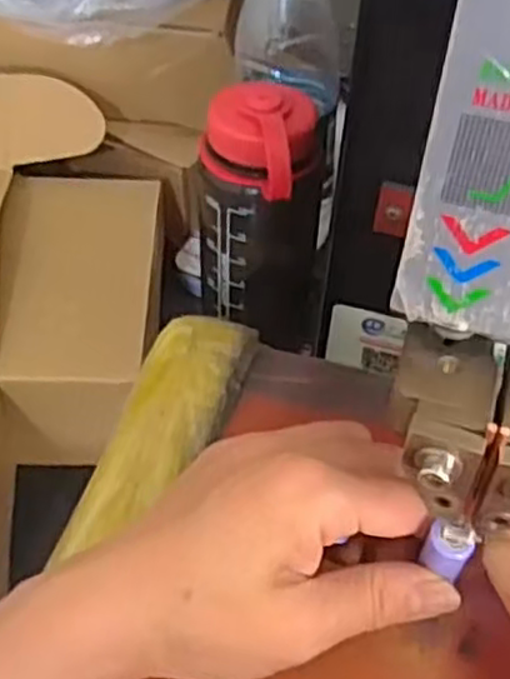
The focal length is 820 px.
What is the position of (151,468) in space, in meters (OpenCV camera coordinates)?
(-0.040, 0.049, 0.315)

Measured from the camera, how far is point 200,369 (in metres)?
0.346

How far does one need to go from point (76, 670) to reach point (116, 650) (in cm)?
1.2

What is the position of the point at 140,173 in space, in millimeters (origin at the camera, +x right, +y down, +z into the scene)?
(-78, -114, 559)

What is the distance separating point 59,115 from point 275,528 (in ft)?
1.235

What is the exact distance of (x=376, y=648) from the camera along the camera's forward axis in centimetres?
27.5

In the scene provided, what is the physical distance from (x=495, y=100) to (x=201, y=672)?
174mm

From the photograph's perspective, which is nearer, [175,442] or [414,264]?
[414,264]

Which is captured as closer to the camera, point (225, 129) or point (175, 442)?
point (175, 442)

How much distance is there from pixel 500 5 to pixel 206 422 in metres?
0.212

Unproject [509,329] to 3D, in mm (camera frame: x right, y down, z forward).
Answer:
(65, -3, 209)

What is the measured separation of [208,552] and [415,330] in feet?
0.287

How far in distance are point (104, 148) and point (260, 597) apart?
1.278ft

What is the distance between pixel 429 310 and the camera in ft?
0.701

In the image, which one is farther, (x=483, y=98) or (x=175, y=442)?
(x=175, y=442)

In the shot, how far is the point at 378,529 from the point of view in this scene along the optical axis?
0.253 meters

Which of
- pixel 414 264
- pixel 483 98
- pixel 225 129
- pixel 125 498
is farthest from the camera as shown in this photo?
pixel 225 129

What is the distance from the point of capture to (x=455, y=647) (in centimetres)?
27.7

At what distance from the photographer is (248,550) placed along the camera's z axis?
23.6 centimetres

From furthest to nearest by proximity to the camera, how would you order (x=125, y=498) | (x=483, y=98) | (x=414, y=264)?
(x=125, y=498)
(x=414, y=264)
(x=483, y=98)

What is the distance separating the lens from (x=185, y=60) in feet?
1.728

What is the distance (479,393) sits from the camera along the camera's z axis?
0.226m

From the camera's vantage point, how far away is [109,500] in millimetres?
307
